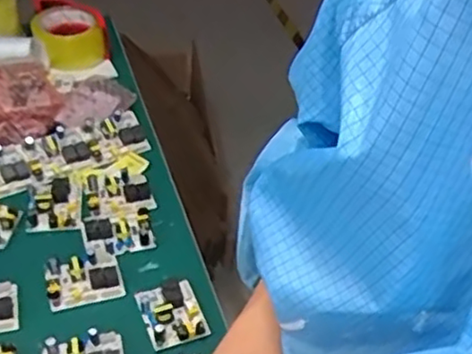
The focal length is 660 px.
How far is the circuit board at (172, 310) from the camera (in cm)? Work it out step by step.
Edge pixels: (163, 282), (187, 342)
Physical span ≈ 7.2 cm
Span in pixels = √((187 - 163)² + (342 - 282)²) = 65 px
Distance = focal length · physical span / span in pixels = 660 · 7.2 / 65 = 73.1 cm
